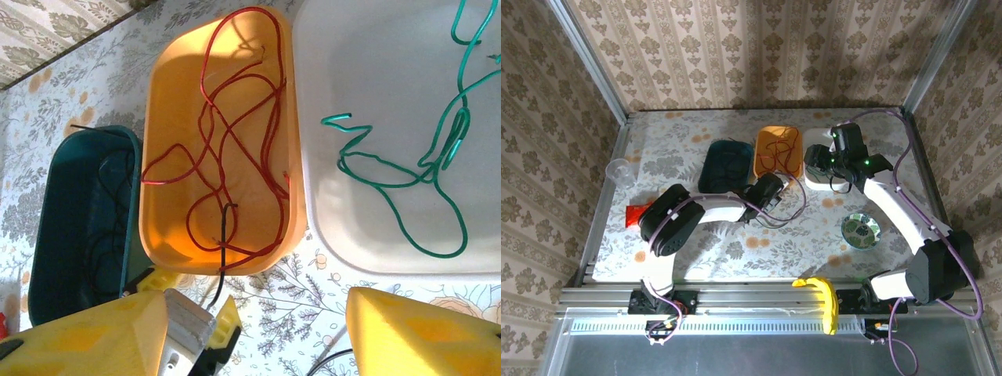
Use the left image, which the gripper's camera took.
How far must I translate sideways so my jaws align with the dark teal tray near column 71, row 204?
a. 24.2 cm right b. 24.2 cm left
b.
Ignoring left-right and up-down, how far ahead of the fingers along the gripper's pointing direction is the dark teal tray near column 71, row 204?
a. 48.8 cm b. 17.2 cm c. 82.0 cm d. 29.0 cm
d.
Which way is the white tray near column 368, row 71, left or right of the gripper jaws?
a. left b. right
b.
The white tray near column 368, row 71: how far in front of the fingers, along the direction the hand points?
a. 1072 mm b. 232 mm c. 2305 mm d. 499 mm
b.
